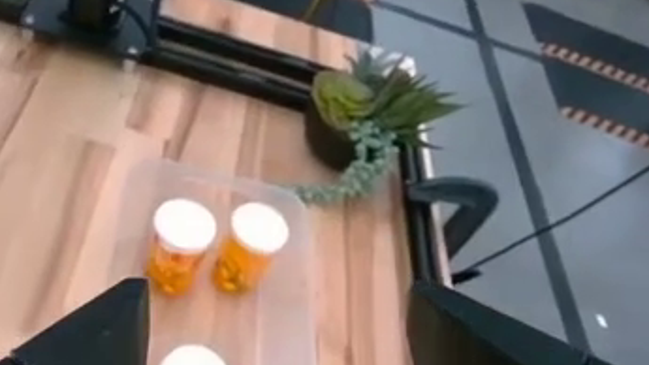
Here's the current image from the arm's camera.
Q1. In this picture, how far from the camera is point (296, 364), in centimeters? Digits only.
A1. 47.2

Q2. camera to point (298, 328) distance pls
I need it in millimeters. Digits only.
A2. 493

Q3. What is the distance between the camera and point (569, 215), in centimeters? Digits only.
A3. 223.1

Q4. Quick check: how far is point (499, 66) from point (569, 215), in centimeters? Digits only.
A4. 83.9

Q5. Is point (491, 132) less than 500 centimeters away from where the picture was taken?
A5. Yes

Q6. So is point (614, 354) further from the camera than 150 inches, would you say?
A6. No

